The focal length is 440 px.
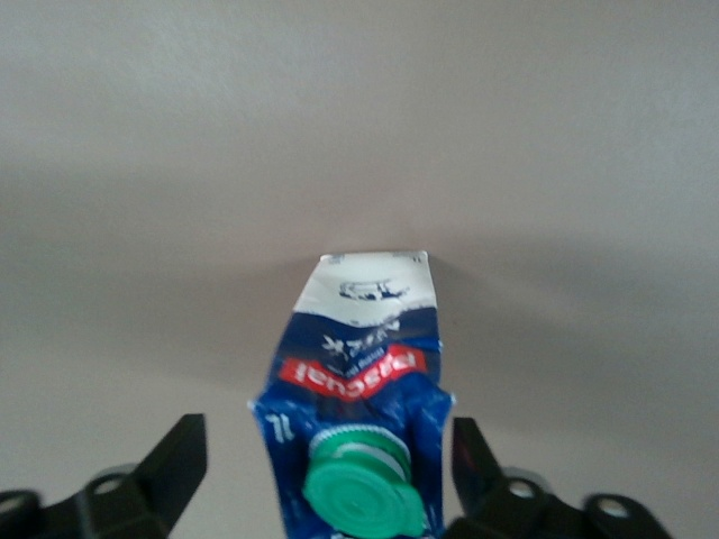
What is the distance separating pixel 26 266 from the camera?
33.4 cm

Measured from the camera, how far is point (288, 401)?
0.129m

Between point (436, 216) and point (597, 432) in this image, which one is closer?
point (436, 216)

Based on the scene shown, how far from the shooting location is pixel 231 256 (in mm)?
318

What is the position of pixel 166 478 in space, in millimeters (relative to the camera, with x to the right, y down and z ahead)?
(-54, 58, 120)

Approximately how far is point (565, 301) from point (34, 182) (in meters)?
0.394

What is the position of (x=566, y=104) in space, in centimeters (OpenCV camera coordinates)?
(12.9, -10.5, 27.2)

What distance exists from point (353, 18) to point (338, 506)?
268 millimetres

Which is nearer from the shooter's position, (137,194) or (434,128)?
(434,128)

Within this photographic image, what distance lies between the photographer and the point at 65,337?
1.142 feet

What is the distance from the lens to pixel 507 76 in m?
0.271

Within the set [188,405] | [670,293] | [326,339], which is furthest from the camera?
[188,405]

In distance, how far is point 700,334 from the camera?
304mm

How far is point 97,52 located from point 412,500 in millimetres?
330

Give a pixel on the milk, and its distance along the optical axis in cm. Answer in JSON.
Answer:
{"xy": [360, 382], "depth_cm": 14.5}

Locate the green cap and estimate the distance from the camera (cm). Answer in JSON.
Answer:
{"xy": [360, 495], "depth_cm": 11.8}

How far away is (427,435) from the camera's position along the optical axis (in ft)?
0.416

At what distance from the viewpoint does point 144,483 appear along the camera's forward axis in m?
0.113

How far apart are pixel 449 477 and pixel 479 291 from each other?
0.160 metres
